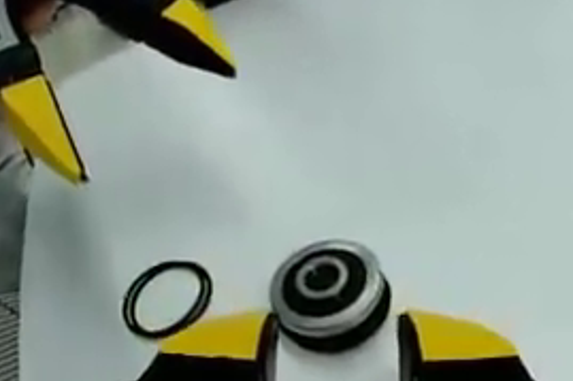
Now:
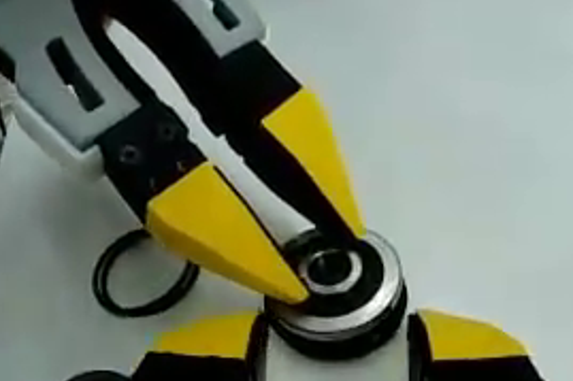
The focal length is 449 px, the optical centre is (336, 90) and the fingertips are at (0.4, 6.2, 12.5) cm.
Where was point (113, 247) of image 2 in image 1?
[140, 279]
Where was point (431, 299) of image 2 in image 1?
[419, 299]
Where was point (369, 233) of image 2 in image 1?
[355, 244]
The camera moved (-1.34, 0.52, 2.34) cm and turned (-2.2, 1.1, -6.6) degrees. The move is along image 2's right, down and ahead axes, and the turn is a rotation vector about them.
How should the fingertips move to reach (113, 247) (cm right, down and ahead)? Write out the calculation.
Same point in image 1: (140, 279)
Lens distortion: too large to triangulate
Depth by eye ~ 16.1 cm
Right of the camera ~ -9.2 cm
Down from the camera ~ 6.5 cm
Offset = (right, down, depth) - fingertips = (-9.2, 6.5, 16.1) - (0.4, 6.2, 12.5) = (-9.6, 0.3, 3.6) cm
Would the fingertips close on that exact spot? no
